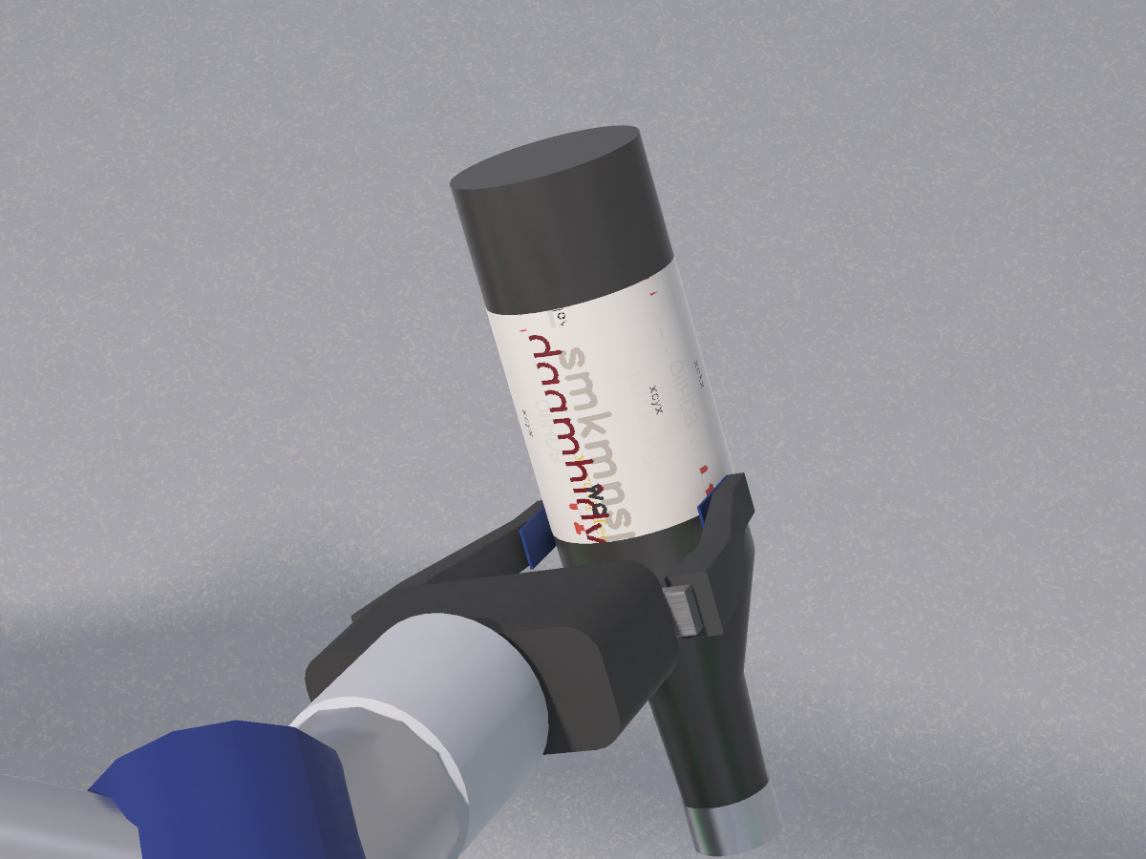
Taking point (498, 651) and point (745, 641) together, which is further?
point (745, 641)

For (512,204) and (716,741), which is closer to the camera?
(512,204)

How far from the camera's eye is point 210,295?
2.673 m

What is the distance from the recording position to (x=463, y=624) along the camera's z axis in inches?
32.37

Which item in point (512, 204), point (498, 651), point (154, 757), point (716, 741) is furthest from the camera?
point (716, 741)

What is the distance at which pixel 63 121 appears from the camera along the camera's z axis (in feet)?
9.276

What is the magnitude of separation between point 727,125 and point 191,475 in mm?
646

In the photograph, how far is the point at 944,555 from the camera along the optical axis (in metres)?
2.485

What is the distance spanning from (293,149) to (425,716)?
2.066 metres

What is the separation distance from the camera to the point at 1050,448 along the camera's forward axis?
257.2cm

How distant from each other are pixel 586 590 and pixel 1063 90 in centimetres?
213.7

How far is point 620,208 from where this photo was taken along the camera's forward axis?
2.992ft

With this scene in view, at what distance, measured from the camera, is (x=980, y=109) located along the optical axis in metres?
2.874

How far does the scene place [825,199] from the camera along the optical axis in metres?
2.780

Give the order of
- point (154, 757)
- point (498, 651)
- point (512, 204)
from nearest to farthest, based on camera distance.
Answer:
point (154, 757) < point (498, 651) < point (512, 204)

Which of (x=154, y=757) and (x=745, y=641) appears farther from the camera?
(x=745, y=641)

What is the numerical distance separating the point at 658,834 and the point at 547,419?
4.562ft

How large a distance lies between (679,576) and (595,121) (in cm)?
201.4

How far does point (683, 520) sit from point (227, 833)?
10.26 inches

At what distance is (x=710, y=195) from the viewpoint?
2780 millimetres

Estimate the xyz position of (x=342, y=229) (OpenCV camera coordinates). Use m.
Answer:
(-0.206, -0.178, 2.736)

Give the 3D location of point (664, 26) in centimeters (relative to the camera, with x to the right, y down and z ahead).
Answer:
(8.8, -38.8, 294.7)

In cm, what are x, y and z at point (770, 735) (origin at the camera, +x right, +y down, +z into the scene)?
(15.1, 23.5, 235.3)
